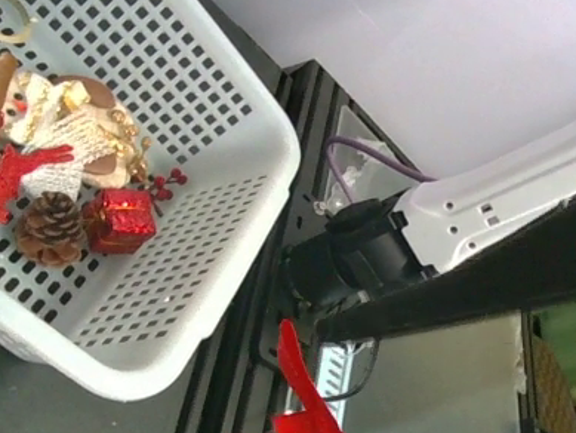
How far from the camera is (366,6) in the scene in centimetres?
68.1

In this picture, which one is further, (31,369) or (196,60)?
(196,60)

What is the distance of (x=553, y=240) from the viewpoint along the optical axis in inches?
3.75

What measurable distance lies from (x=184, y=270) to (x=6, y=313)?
0.419ft

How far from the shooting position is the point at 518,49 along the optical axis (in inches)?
27.03

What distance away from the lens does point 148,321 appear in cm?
34.3

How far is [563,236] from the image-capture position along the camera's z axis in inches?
3.72

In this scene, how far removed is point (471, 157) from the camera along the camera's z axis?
32.64 inches

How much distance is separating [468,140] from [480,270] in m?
0.75

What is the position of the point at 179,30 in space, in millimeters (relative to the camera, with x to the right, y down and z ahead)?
(-75, -130, 439)

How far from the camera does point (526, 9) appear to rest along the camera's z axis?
647mm

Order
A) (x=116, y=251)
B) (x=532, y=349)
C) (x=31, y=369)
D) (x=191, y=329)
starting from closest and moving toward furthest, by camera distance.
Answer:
(x=191, y=329)
(x=31, y=369)
(x=116, y=251)
(x=532, y=349)

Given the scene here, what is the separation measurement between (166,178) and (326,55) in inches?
13.36

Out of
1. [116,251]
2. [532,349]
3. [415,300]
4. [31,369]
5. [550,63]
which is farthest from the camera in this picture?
[532,349]

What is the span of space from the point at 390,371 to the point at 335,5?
417 millimetres

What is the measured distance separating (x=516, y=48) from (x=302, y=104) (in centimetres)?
26.3

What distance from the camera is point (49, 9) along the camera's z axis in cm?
44.5

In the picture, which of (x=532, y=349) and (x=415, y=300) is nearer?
(x=415, y=300)

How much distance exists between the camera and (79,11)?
1.454 ft

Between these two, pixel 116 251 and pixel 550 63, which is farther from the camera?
pixel 550 63

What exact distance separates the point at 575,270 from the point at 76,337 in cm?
33.2

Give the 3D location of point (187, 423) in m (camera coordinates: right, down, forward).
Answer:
(-0.072, 0.149, 0.418)

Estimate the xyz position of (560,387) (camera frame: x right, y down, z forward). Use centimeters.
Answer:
(49.9, 31.2, 99.1)
